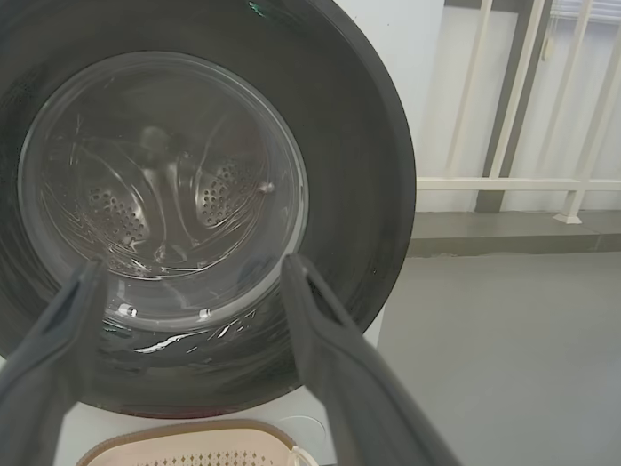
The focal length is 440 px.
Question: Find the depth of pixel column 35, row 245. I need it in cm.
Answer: Approximately 44.3cm

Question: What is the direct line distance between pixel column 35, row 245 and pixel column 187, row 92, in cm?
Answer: Approximately 24.7cm

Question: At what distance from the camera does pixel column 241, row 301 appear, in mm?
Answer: Approximately 536mm

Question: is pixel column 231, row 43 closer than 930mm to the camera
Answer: Yep

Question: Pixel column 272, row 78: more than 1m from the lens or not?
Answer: Nope

